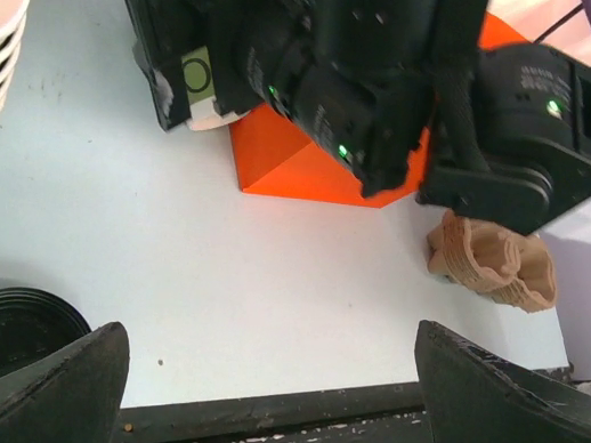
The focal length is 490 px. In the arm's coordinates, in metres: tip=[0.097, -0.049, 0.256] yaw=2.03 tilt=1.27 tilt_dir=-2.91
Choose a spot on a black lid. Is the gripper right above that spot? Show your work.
Black lid: at (16, 323)
Going straight down, the gripper lands at: (65, 389)
Gap right in the picture ≈ -0.040 m
Gap up in the picture ≈ 0.040 m
Picture right, in the arm's axes = (cos(yaw), sin(yaw)) = (cos(2.03), sin(2.03)) = (-0.443, 0.896)
Picture up, in the arm's axes = (-sin(yaw), cos(yaw)) = (-0.896, -0.443)
Move = gap right × picture right + gap up × picture up = -0.040 × (-0.443, 0.896) + 0.040 × (-0.896, -0.443) = (-0.018, -0.054) m
Target = tip + move = (0.097, -0.049) + (-0.018, -0.054) = (0.079, -0.103) m
Distance to move = √((-0.018)² + (-0.054)²) = 0.057 m
Lined up (within 0.02 m)? 0.057 ≥ 0.02, so no
